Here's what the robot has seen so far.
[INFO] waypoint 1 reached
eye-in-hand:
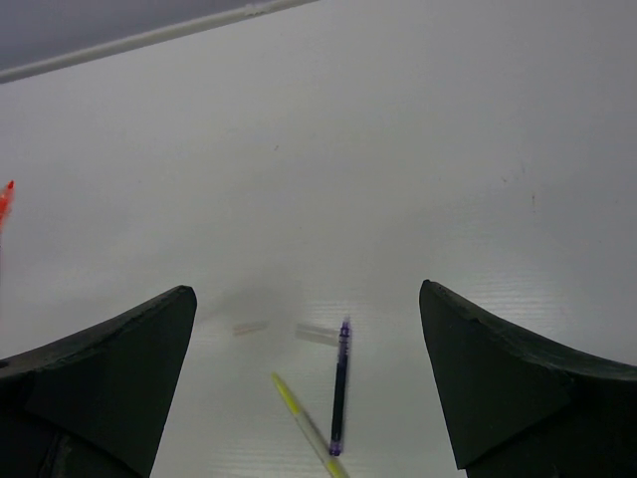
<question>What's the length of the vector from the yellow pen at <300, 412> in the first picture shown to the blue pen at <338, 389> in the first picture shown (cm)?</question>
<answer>4.3</answer>
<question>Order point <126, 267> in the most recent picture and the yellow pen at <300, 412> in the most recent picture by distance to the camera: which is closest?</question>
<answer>yellow pen at <300, 412> in the most recent picture</answer>
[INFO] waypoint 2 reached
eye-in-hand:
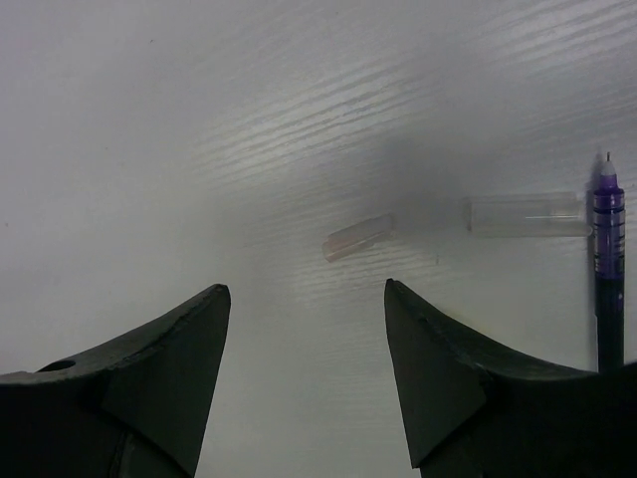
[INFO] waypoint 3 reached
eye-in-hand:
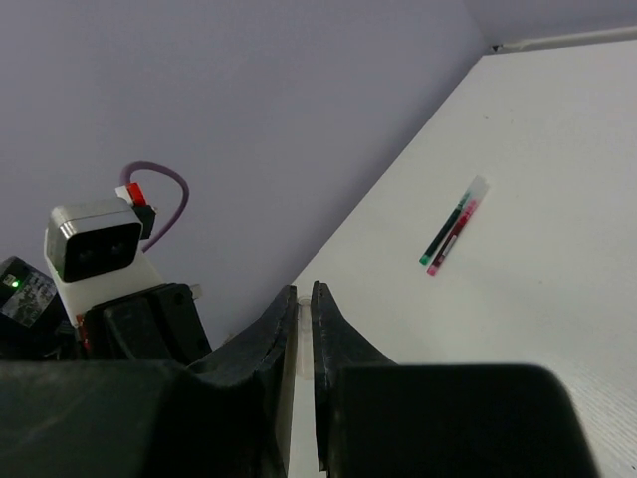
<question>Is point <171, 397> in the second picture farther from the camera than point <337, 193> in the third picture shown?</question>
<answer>No.</answer>
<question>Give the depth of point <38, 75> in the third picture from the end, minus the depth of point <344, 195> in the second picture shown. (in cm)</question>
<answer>41.6</answer>
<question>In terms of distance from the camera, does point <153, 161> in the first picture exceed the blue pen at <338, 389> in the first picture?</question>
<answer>Yes.</answer>
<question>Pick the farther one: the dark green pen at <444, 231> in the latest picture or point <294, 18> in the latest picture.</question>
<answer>point <294, 18> in the latest picture</answer>
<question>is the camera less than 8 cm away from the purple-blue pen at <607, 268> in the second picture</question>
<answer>No.</answer>
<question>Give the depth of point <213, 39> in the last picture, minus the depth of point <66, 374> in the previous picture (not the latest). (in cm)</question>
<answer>50.7</answer>
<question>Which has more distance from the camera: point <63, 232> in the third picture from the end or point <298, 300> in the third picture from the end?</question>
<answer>point <63, 232> in the third picture from the end</answer>
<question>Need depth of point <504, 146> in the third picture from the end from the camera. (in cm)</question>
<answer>36.9</answer>
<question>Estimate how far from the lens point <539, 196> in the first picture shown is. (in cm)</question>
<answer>34.8</answer>
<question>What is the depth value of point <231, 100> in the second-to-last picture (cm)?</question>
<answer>18.1</answer>
